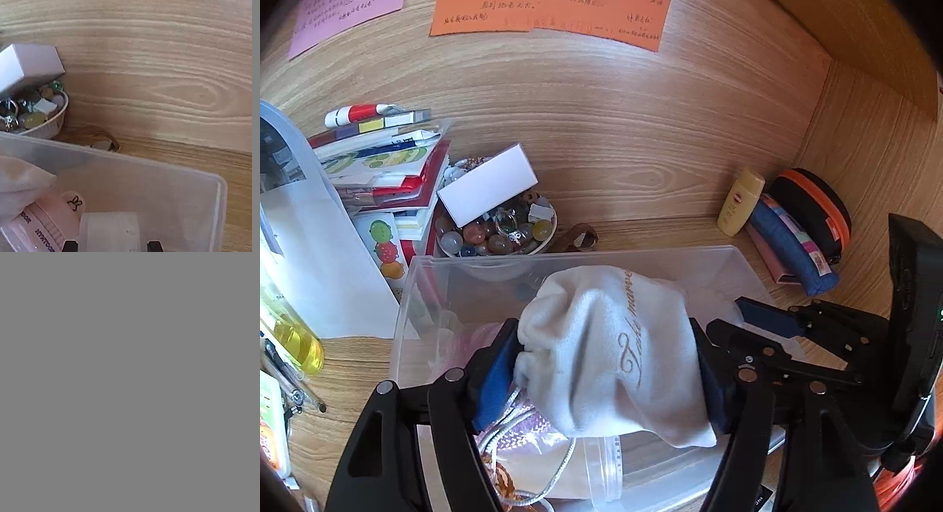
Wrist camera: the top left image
Input: Distance of the pink tube at 45,230 from the lens?
Output: approx. 12.7 centimeters
Input: How far from the camera would you say the spot at 199,185 is?
Output: approx. 14.7 centimeters
Input: Could you estimate how far the spot at 208,60 is from the camera?
Output: approx. 24.5 centimeters
Input: the depth at the spot at 242,231?
Output: approx. 19.4 centimeters
Input: Can you see whether the spot at 143,198 or the spot at 140,22 is farther from the camera?
Output: the spot at 140,22
Input: Can you tell how far the spot at 96,190 is from the camera?
Output: approx. 17.7 centimeters
Input: In this photo, does the spot at 19,59 lie less than 30 centimeters from the point the shot was taken from? Reply YES or NO.
Output: YES
